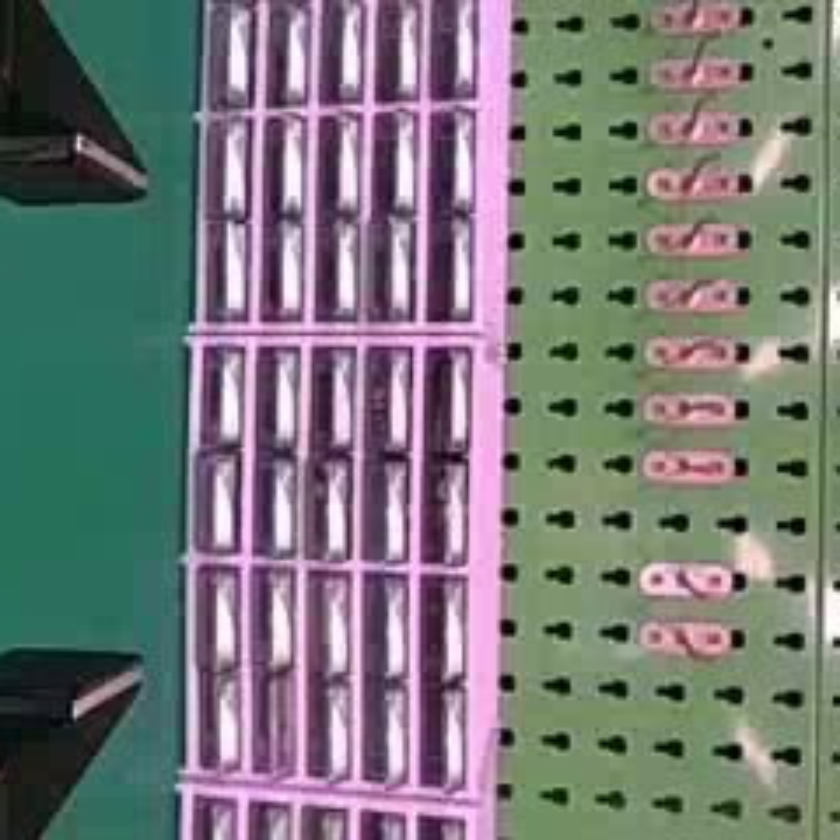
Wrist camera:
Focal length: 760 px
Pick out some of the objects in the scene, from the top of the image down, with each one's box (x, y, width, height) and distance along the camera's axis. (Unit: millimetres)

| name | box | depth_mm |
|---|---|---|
| pink plastic grid rack | [178, 0, 333, 840] | 548 |
| pink plastic link | [651, 56, 95, 35] | 672 |
| pink plastic link | [648, 112, 101, 35] | 672 |
| pink plastic link | [648, 164, 104, 39] | 669 |
| pink plastic link | [648, 220, 98, 39] | 667 |
| pink plastic link | [648, 280, 90, 35] | 670 |
| pink plastic link | [648, 336, 94, 32] | 670 |
| pink plastic link | [644, 392, 91, 35] | 665 |
| pink plastic link | [644, 452, 94, 34] | 668 |
| pink plastic link | [640, 564, 95, 38] | 659 |
| pink plastic link | [640, 620, 95, 38] | 663 |

